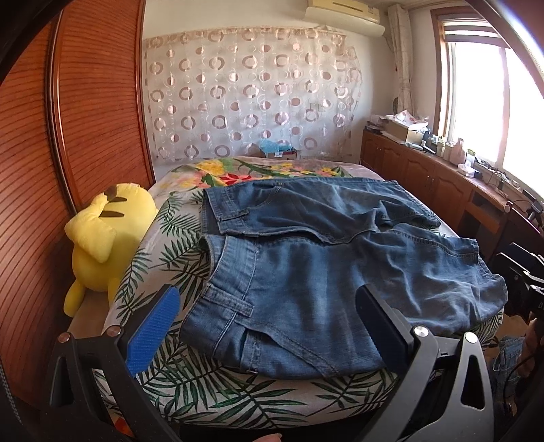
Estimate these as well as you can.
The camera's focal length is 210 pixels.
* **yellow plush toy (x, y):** x=105, y=234
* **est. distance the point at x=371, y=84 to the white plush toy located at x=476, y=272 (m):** Not found.
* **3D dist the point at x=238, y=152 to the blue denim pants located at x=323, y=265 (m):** 1.99
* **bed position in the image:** x=204, y=390
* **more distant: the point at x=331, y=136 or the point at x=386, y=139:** point at x=331, y=136
